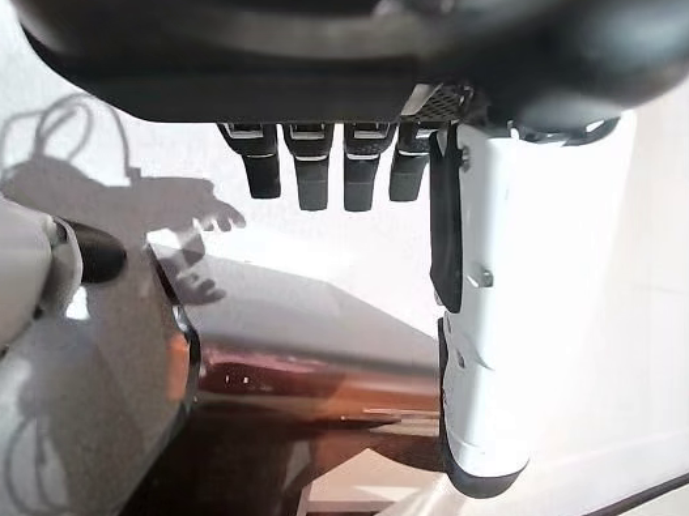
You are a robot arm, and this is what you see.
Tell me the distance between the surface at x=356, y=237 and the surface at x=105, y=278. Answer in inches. Approximately 14.5 inches
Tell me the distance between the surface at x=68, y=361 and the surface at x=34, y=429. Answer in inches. Approximately 3.0 inches
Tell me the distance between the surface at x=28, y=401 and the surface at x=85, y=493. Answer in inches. Approximately 5.0 inches
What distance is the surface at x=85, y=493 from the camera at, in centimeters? Approximately 49.7 centimeters
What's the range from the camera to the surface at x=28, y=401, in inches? Approximately 18.5 inches
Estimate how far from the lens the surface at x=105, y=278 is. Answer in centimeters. Approximately 50.1 centimeters
